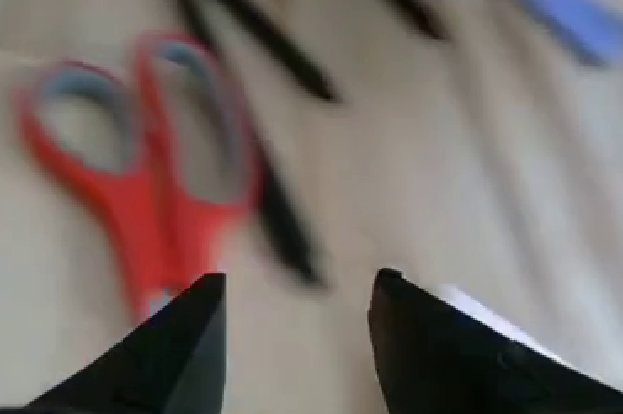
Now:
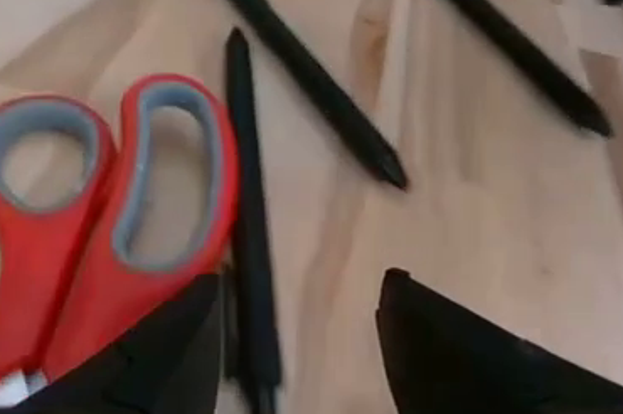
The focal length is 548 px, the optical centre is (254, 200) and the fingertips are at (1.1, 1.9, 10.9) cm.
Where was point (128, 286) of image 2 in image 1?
[208, 216]
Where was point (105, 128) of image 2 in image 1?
[125, 88]
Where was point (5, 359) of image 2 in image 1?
[151, 282]
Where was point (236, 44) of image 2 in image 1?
out of view
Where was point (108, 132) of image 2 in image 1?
[129, 90]
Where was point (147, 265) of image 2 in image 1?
[210, 198]
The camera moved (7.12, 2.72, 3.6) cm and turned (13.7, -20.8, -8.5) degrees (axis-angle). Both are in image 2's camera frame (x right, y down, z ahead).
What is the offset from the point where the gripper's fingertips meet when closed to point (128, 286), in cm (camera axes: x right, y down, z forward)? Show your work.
Same point in image 1: (208, 216)
Lens distortion: small
Without the rotation = (208, 216) rotated by (-13.7, 20.8, 8.5) degrees = (401, 363)
Disparity in x = 401 − 128 = 273 px
Pixels from centre = 401 − 254 = 147 px
Depth = (focal length × move right − pixels from centre × move ahead) / disparity = (548 × 7.12 − 147 × 3.6) / 273 = (3901.76 − 529.2) / 273 = 3372.56 / 273 = 12.4 cm
Right of the camera = (x − centre x) × depth / focal length = (128 − 254) × 12.4 / 548 = -2.9 cm
Down from the camera = (y − centre y) × depth / focal length = (286 − 200) × 12.4 / 548 = 1.9 cm
From the fingertips = (right, down, depth) − fingertips = (-2.9, 1.9, 12.4) − (1.1, 1.9, 10.9) = (-4.0, 0.0, 1.5) cm
Between the fingers? maybe
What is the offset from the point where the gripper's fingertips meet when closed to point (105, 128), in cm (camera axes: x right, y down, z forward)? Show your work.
Same point in image 1: (125, 88)
Lens distortion: small
Without the rotation = (125, 88) rotated by (-13.7, 20.8, 8.5) degrees = (335, 220)
Disparity in x = 335 − 105 = 230 px
Pixels from centre = 335 − 254 = 81 px
Depth = (focal length × move right − pixels from centre × move ahead) / disparity = (548 × 7.12 − 81 × 3.6) / 230 = (3901.76 − 291.6) / 230 = 3610.16 / 230 = 15.7 cm
Right of the camera = (x − centre x) × depth / focal length = (105 − 254) × 15.7 / 548 = -4.3 cm
Down from the camera = (y − centre y) × depth / focal length = (128 − 200) × 15.7 / 548 = -2.1 cm
From the fingertips = (right, down, depth) − fingertips = (-4.3, -2.1, 15.7) − (1.1, 1.9, 10.9) = (-5.4, -4.0, 4.8) cm
Between the fingers? no
